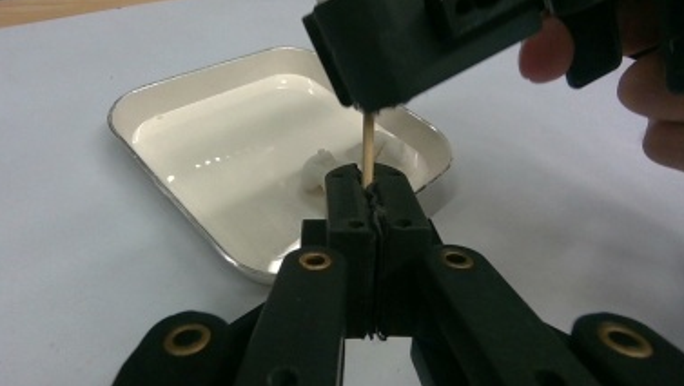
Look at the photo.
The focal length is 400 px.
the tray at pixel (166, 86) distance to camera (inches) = 8.9
